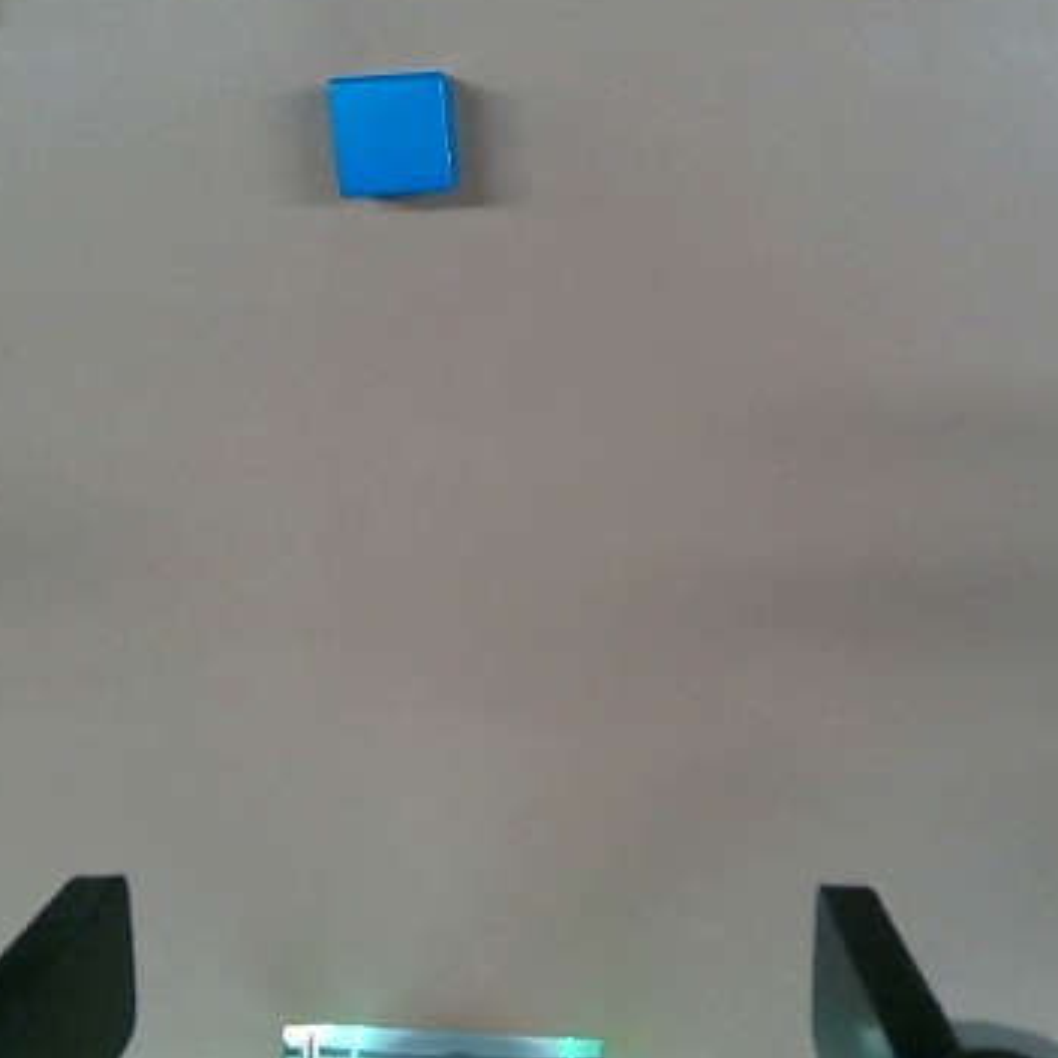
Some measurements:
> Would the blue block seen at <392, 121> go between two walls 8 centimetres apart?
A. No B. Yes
B
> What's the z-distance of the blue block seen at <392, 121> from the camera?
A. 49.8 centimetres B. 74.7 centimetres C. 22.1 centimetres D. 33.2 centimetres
A
